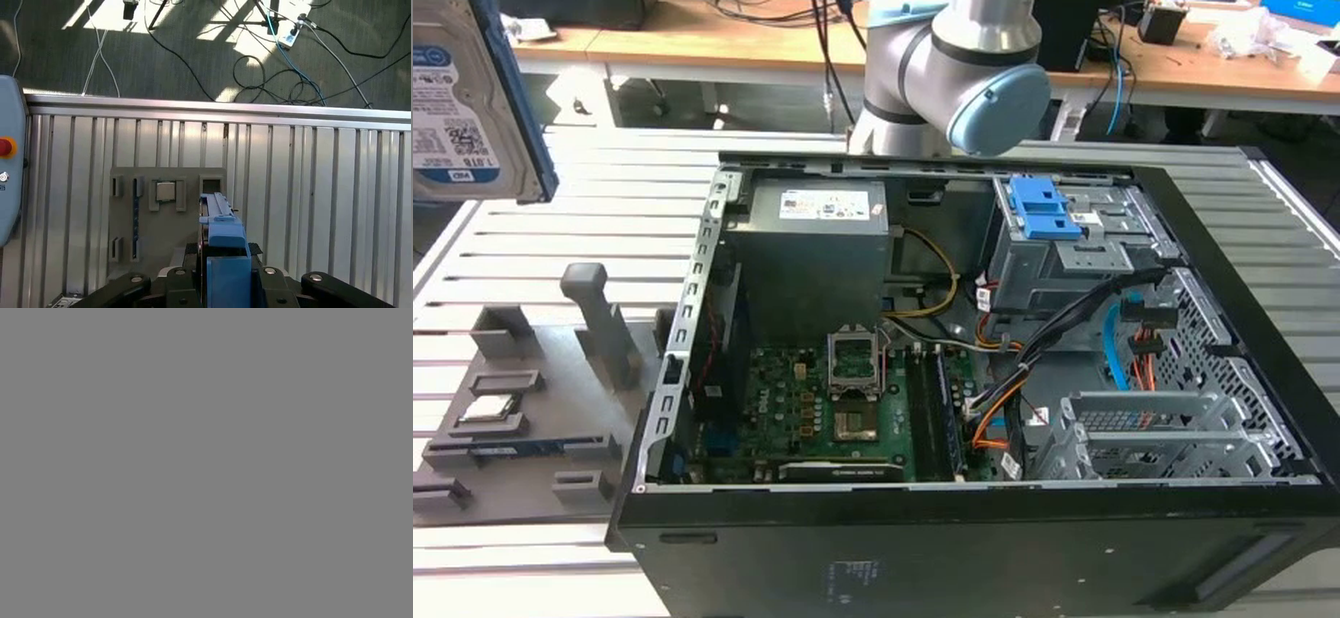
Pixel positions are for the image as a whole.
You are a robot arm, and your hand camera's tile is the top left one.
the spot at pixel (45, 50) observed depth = 1.320m.
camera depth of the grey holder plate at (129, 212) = 0.450m.
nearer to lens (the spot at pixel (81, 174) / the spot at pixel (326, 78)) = The spot at pixel (81, 174).
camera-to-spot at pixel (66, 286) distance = 0.459m.
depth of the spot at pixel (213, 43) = 1.310m.
